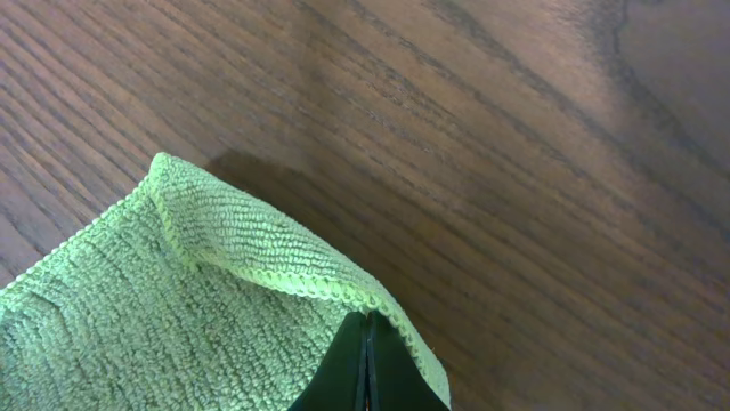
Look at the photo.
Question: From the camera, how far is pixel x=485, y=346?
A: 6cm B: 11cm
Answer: B

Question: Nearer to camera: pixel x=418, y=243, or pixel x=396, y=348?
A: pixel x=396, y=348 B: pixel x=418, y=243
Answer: A

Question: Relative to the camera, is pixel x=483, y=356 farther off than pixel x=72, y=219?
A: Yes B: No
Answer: B

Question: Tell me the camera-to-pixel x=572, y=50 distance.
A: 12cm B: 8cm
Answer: A

